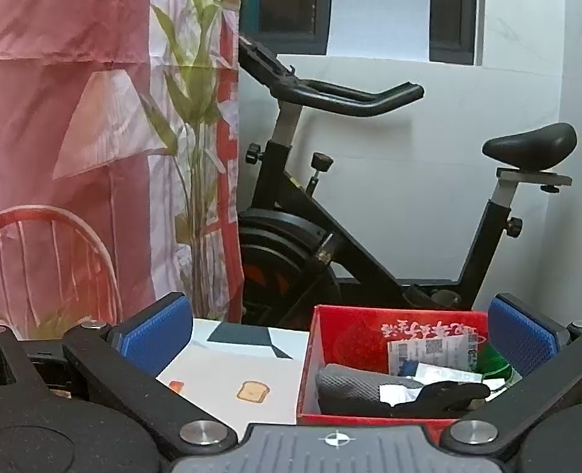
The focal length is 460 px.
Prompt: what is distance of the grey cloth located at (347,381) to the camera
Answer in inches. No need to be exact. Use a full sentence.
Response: The scene depth at the grey cloth located at (347,381) is 22 inches.

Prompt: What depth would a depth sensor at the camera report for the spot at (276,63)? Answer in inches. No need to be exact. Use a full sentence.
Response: The camera is separated from the spot at (276,63) by 45 inches.

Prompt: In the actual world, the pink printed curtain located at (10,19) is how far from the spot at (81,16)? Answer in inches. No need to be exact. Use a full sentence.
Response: Taking depth into account, the pink printed curtain located at (10,19) and the spot at (81,16) are 5 inches apart.

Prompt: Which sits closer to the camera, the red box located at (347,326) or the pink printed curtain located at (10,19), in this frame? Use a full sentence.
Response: Measured from the camera, the closer of the red box located at (347,326) and the pink printed curtain located at (10,19) is the pink printed curtain.

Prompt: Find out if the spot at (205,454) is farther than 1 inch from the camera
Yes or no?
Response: yes

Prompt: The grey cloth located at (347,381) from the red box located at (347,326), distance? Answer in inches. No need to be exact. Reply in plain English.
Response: Straight-line distance, the grey cloth located at (347,381) to the red box located at (347,326): 4 inches.

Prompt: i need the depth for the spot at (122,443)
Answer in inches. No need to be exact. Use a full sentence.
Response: From the lens, the spot at (122,443) is about 2 inches away.

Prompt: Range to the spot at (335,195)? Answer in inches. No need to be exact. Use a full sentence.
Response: Measured from the camera, the spot at (335,195) is 57 inches away.

